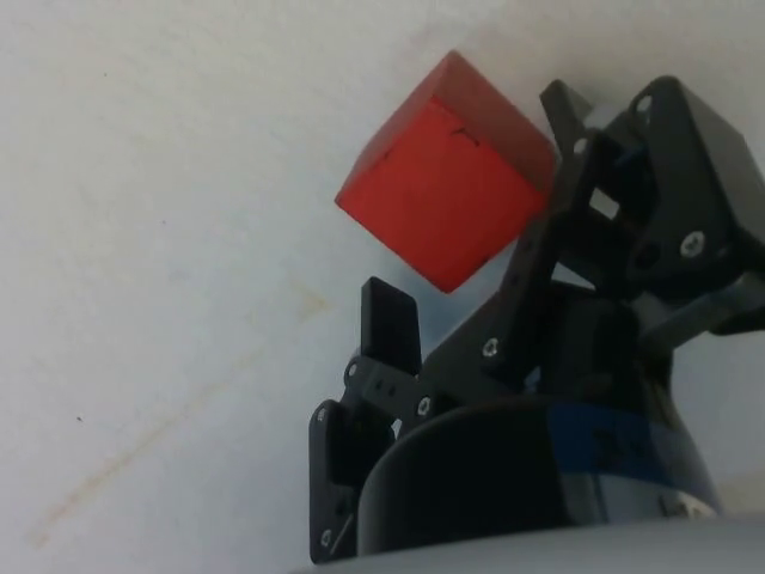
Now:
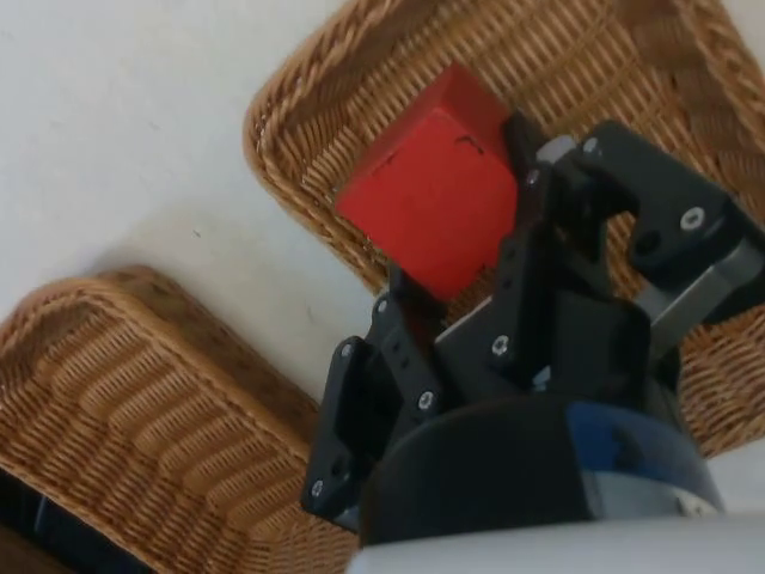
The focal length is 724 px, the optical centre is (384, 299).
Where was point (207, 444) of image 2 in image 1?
out of view
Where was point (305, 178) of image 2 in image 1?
out of view
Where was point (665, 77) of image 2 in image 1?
out of view
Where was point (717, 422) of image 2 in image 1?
out of view
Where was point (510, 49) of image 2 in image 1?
out of view
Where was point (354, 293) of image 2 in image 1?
out of view
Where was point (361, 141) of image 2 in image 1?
out of view
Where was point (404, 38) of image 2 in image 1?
out of view
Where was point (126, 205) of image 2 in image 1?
out of view
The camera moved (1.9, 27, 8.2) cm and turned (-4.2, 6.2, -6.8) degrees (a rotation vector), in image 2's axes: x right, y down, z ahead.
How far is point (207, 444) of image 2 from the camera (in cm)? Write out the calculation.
In image 1: out of view, so can't triangulate
Depth ≈ 53.4 cm
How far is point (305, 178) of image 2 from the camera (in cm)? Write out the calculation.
In image 1: out of view, so can't triangulate
Depth ≈ 33.6 cm
